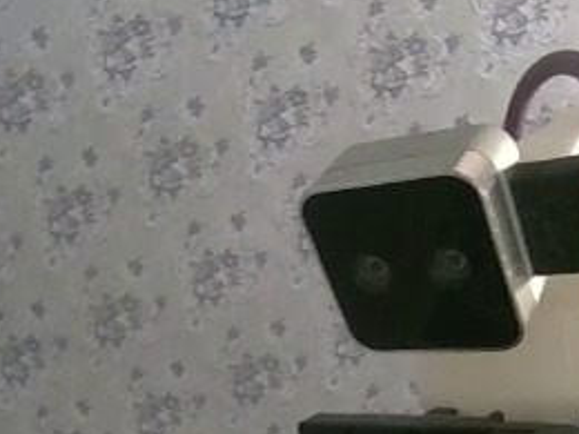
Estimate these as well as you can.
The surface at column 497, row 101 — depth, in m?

It's about 0.600 m away.

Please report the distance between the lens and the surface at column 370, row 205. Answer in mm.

176 mm or so.

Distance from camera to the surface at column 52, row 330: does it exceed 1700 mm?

no

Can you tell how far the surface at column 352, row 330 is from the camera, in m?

The depth is 0.195 m.

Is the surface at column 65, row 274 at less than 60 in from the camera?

yes

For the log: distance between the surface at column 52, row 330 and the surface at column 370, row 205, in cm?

It's about 55.2 cm.

